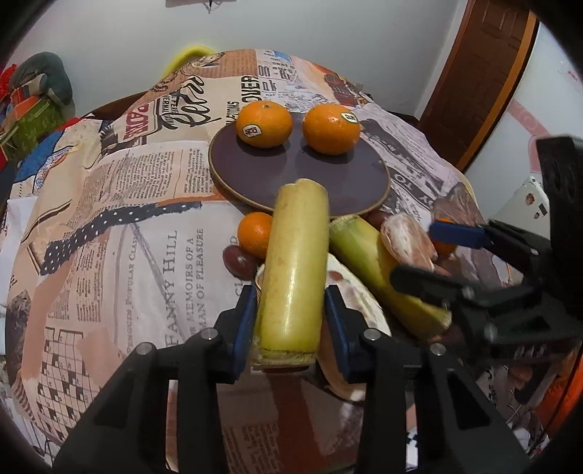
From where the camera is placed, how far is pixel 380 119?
1.178 feet

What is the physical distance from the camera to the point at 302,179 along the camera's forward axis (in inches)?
5.56

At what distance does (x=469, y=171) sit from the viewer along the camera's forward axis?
102.3 cm

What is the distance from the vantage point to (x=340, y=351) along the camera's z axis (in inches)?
2.95

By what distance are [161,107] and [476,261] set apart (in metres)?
0.530

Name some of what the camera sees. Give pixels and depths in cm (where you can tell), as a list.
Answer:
- dark purple plate (255, 175): 20.9 cm
- dark red fruit (239, 261): 14.6 cm
- wooden door (481, 73)
- pink pomelo segment (406, 243): 12.0 cm
- newspaper-print cloth (128, 219): 14.8 cm

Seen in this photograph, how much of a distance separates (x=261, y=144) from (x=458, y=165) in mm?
1412

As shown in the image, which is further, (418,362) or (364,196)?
(364,196)

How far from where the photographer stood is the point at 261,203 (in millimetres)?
172

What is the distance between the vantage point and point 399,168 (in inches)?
10.40

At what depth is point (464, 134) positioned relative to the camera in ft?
4.660

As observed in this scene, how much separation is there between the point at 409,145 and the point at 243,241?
1.178 feet

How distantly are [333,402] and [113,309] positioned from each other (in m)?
0.153

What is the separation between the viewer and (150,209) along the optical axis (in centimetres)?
16.0

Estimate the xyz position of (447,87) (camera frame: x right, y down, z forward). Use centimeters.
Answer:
(146.7, -139.9, 137.7)

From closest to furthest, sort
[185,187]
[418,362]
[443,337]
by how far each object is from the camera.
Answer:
[418,362] < [443,337] < [185,187]

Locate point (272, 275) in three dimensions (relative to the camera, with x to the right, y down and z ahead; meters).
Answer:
(-0.010, 0.020, 0.114)

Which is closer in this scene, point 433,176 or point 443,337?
point 443,337
